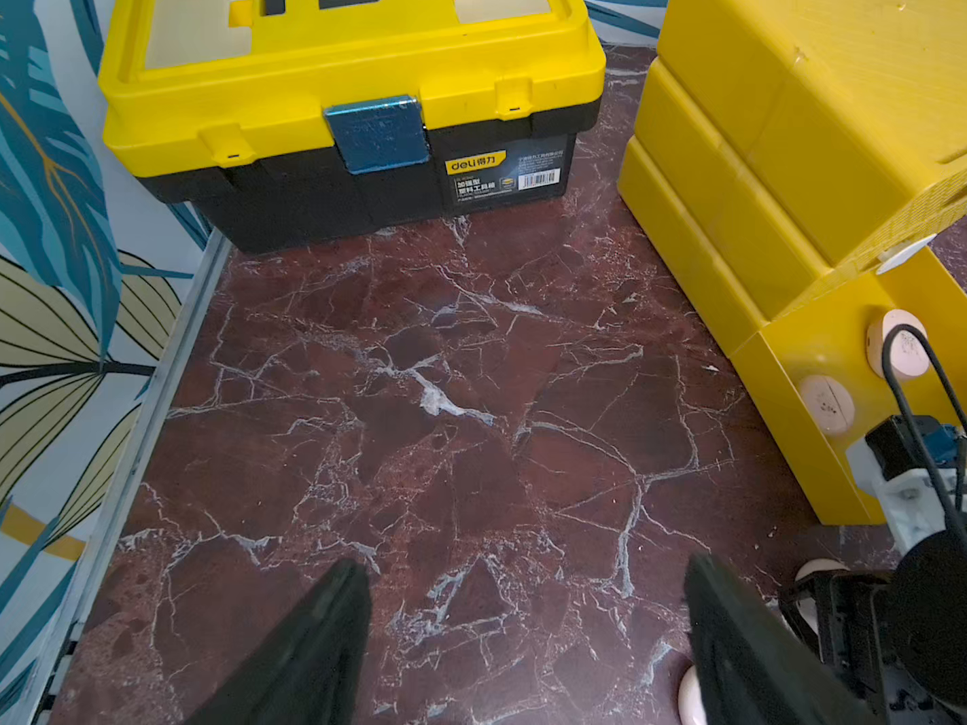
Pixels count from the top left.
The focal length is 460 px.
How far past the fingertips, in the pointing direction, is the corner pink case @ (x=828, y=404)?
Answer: around 24.1 centimeters
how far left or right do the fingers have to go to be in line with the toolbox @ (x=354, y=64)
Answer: left 11.5 centimeters
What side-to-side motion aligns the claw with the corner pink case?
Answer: right 24.9 centimeters
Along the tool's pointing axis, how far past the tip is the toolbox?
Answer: around 28.2 centimeters
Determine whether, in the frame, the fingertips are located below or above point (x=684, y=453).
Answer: below
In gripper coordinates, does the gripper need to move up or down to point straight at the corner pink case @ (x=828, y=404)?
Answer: down
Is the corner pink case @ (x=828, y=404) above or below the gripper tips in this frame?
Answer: above
